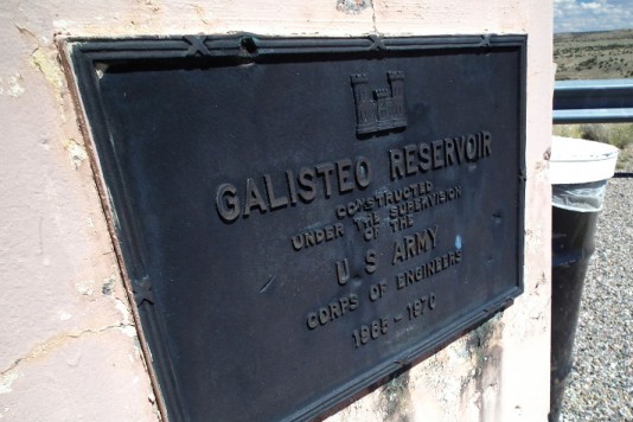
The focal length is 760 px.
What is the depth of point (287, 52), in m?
0.833
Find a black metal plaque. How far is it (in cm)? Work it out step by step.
Position in the image: (304, 213)
Opposite edges: (140, 320), (524, 61)
Apparent span = √((524 − 140)² + (320 − 61)²) = 463 px
Actual span ≈ 54.4 cm
Distance = focal length × actual span / apparent span = 760 × 54.4 / 463 = 89.3 cm
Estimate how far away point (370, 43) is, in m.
0.901
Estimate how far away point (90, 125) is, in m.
0.724
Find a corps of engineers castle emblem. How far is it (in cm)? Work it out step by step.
Position in the image: (379, 103)
Opposite edges: (373, 132), (388, 71)
Apparent span = √((388 − 373)² + (132 − 71)²) = 63 px
Actual span ≈ 7.7 cm
Distance = focal length × actual span / apparent span = 760 × 7.7 / 63 = 92.9 cm
